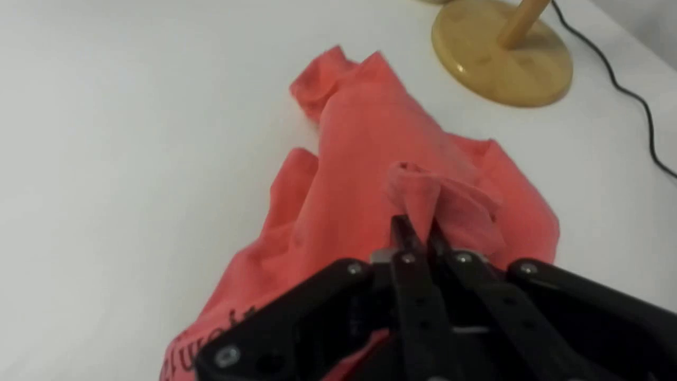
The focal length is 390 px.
What's the depth to pixel (657, 75)? A rough figure will do. Tell me briefly.
=> Close to 47 centimetres.
Work out how far pixel (607, 159) is from pixel (659, 60). A rough figure will do. Tell me briefly.
=> 21 centimetres or so.
Depth to pixel (428, 94), please. A rough figure will do. Tell me briefly.
=> Looks like 38 centimetres.
Which one is more distant from the lens: pixel (607, 159) or pixel (43, 137)? Answer in a sentence.
=> That's pixel (607, 159).
Straight-line distance, pixel (29, 293) to pixel (657, 75)? A rough figure will do. Tell me briefly.
=> approx 65 centimetres
Which object, pixel (494, 97) or pixel (29, 293), has more distance to the camera? Answer in a sentence.
=> I'd go with pixel (494, 97).
What's the z-distance of pixel (659, 60) from the camera? A rough figure will do. Tell me briefly.
=> 49 centimetres, roughly.
